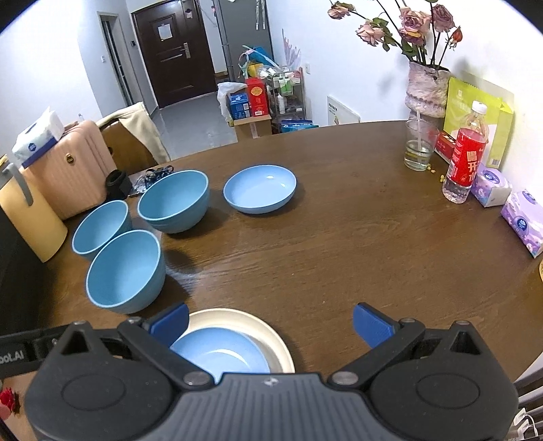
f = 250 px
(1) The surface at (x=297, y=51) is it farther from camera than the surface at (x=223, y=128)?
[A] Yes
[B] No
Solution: B
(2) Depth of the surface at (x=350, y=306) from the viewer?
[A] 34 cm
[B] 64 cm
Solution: A
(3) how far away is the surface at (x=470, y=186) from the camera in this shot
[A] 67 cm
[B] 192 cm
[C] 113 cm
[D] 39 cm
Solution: D
